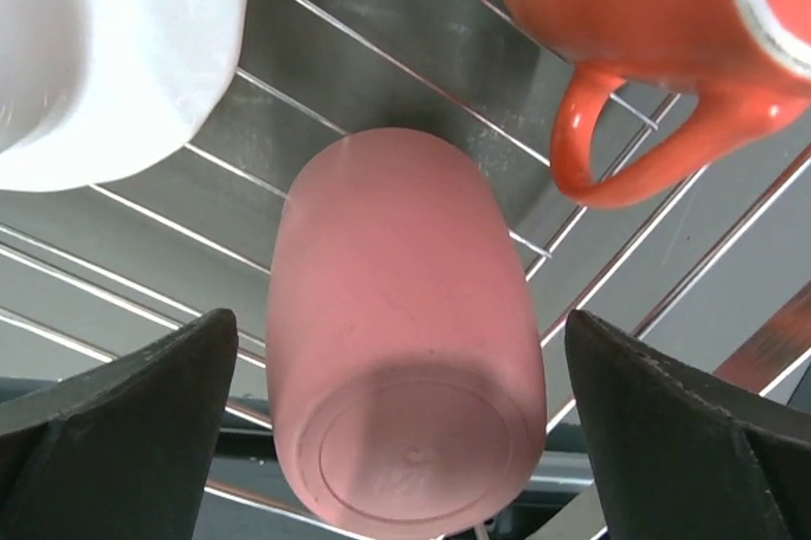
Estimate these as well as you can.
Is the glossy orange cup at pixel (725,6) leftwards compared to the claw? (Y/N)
N
